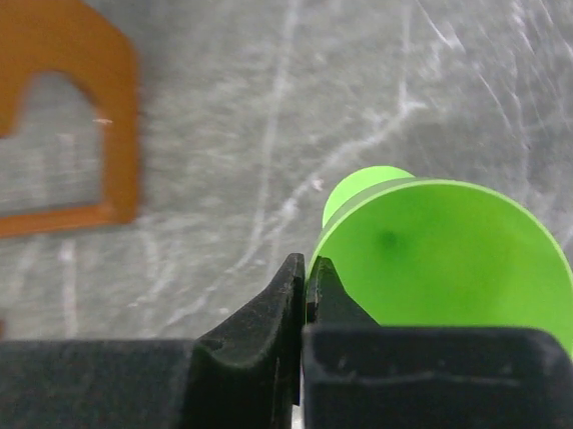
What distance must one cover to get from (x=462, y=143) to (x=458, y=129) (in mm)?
13

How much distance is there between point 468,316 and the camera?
0.540 feet

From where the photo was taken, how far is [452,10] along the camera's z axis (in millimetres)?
372

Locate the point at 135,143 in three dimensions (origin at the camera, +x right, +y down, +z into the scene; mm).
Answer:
(-145, -69, 437)

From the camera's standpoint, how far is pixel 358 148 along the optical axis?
1.248ft

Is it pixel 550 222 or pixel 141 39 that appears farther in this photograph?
pixel 141 39

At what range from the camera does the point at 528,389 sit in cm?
2.9

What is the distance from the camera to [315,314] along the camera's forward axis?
93mm

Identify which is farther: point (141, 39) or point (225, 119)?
point (141, 39)

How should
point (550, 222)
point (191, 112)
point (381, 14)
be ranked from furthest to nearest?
point (191, 112) → point (381, 14) → point (550, 222)

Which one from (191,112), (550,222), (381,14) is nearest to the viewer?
(550,222)

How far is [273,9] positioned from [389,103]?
0.151 m

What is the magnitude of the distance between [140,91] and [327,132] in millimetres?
200

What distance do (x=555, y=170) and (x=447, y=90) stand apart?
11.1cm

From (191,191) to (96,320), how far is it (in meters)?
0.153

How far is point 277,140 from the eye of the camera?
1.323 feet

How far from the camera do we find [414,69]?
0.375 meters

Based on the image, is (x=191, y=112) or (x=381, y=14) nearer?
(x=381, y=14)

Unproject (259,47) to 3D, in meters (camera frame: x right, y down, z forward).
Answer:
(-0.025, -0.161, 0.422)

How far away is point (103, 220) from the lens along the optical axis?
16.23 inches

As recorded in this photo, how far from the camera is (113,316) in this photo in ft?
1.400

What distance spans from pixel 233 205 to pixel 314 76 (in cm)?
14.1

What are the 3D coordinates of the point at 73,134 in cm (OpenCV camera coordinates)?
(-21.8, -8.3, 46.9)
